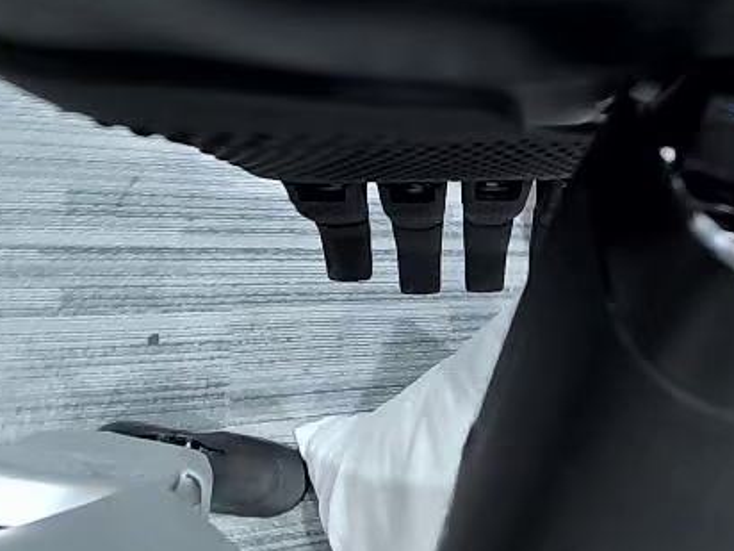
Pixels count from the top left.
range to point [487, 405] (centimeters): 7
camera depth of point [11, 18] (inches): 2
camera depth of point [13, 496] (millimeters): 249
